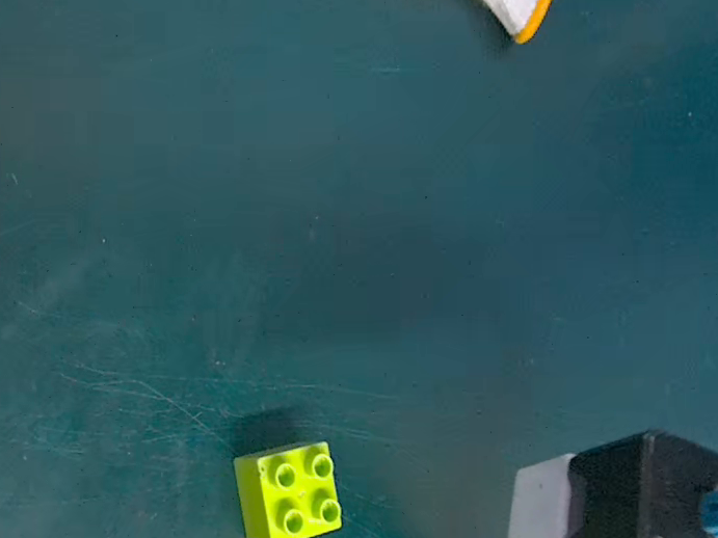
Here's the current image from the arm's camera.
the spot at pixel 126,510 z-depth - 229 mm
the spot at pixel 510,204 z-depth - 366 mm
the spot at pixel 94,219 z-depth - 239 mm
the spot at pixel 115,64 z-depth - 253 mm
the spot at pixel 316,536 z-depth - 275 mm
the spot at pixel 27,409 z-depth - 213 mm
